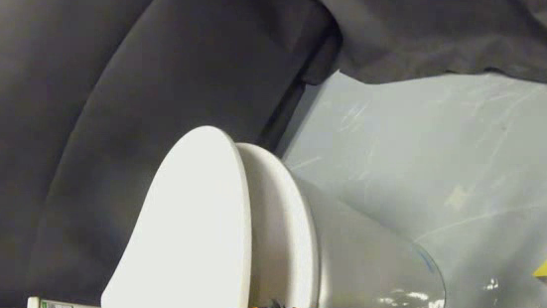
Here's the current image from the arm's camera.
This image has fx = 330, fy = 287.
How far is pixel (299,141) away from pixel (463,135) (centimeters)?
=> Around 46 centimeters, point to point.
Say the depth of pixel (183,23). I need it in centimeters.
=> 58 centimeters.
Quick one: depth of pixel (528,24) (centimeters)?
=> About 39 centimeters.
In this photo, does pixel (463,135) lie less than 40 centimeters from the point the shot was taken from? Yes or no?
=> No
From this vantage point, how far off is pixel (52,173) (centimeters)?
=> Roughly 58 centimeters.
Using depth, how far is pixel (183,23) from pixel (58,2) (centimeters)?
=> It comes to 26 centimeters.
Need to know how much deeper pixel (299,141) is than pixel (58,2). I need it in centimeters.
=> Just about 45 centimeters.
distance camera pixel (436,11)
I need it in centimeters.
=> Roughly 52 centimeters from the viewpoint.
